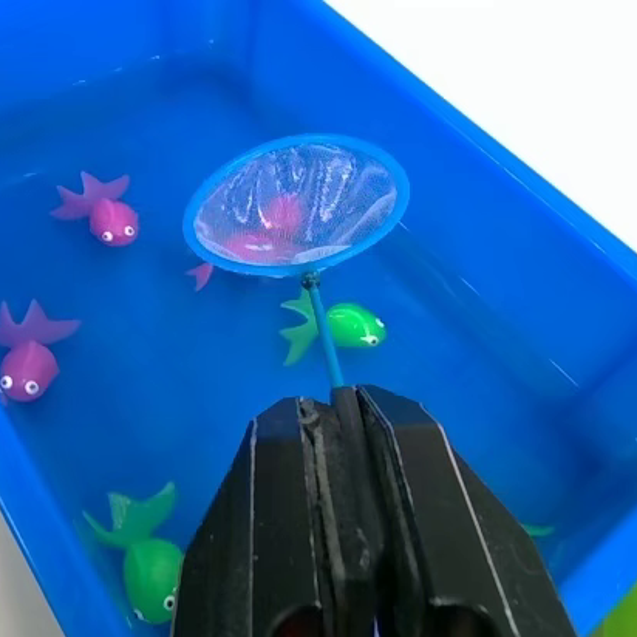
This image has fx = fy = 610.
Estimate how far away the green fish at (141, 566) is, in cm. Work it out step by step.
Physical size ≈ 3.9 cm
Opposite edges: (129, 498), (151, 622)
Size in the image = √((151 − 129)² + (622 − 498)²) = 126 px
Depth = focal length × physical size ÷ size in the image = 610 × 3.9 ÷ 126 = 18.9 cm
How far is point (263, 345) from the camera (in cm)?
22.8
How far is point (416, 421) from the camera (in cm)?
7.6
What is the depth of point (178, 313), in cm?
23.0
